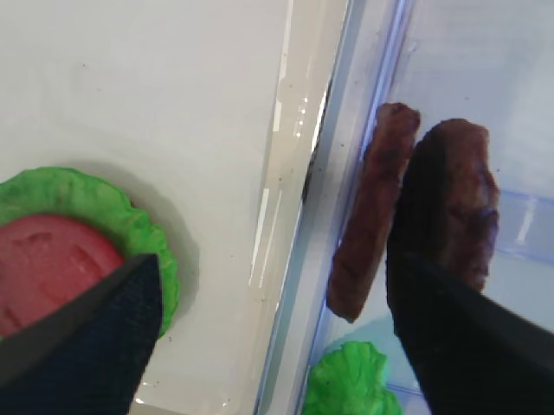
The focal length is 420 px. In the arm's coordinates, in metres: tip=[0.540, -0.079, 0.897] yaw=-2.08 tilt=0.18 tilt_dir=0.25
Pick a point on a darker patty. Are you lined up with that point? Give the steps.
Darker patty: pixel (464, 200)
Where the gripper would land: (302, 191)
Offset right in the picture ≈ 0.056 m
Offset up in the picture ≈ 0.021 m, after correcting for the viewing angle (in raw pixels, the point is below the landing spot)
Picture right, in the arm's axes = (cos(yaw), sin(yaw)) = (cos(-2.08), sin(-2.08)) = (-0.487, -0.873)
Picture up, in the arm's axes = (-sin(yaw), cos(yaw)) = (0.873, -0.487)
Move = offset right · picture right + offset up · picture up = 0.056 · (-0.487, -0.873) + 0.021 · (0.873, -0.487) = (-0.009, -0.059) m
New position = tip + move = (0.540, -0.079) + (-0.009, -0.059) = (0.531, -0.138) m
Length of the move = √((-0.009)² + (-0.059)²) = 0.060 m
Lined up (within 0.02 m)? 0.060 ≥ 0.02, so no
